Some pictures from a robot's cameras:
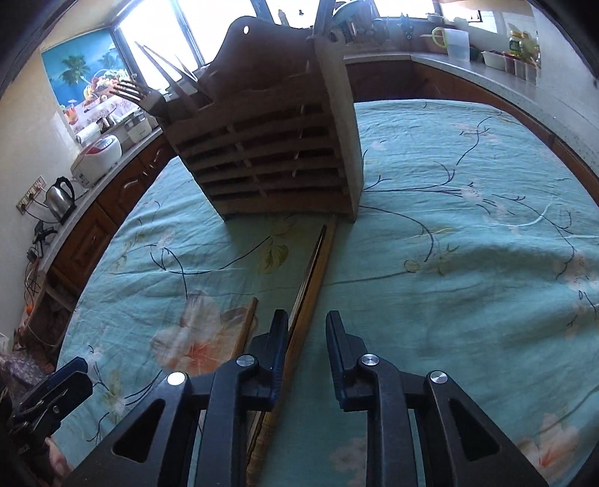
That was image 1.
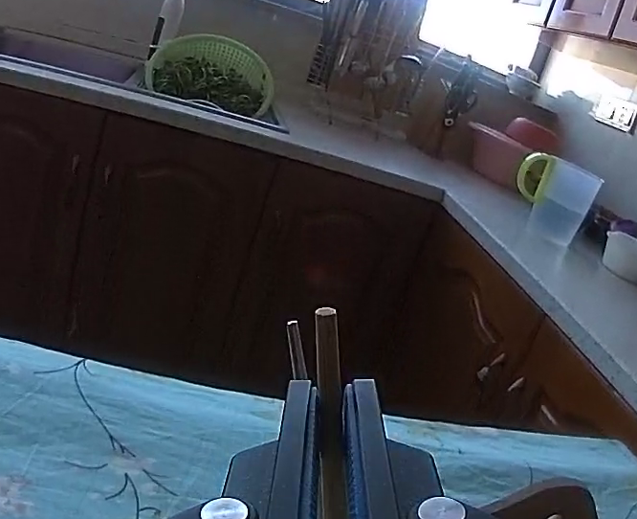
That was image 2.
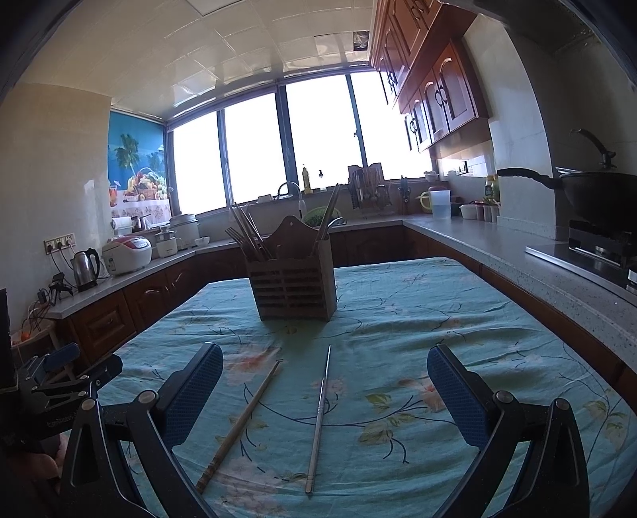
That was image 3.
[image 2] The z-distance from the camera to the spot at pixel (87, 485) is 33 cm.
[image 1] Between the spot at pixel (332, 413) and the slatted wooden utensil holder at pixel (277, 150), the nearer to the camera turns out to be the spot at pixel (332, 413).
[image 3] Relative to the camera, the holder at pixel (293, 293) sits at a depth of 40 cm.
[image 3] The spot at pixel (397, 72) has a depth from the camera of 113 cm.
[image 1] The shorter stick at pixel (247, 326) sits 14 cm from the camera.
